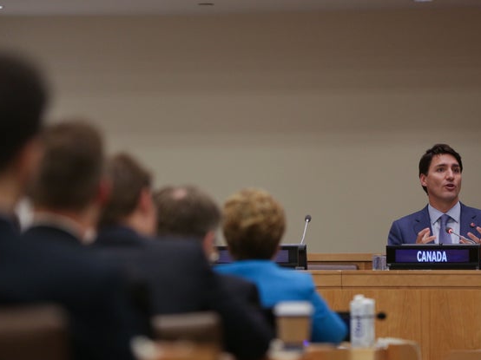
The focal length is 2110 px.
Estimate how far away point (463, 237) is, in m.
13.09
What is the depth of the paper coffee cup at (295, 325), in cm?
571.5
